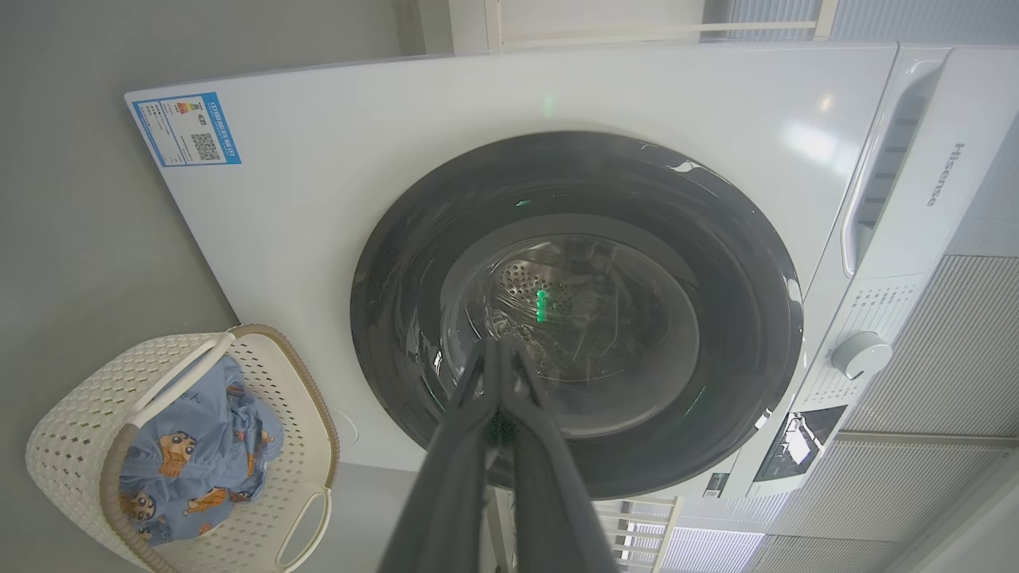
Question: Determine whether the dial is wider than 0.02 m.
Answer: Yep.

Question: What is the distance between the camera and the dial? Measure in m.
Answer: 0.373 m.

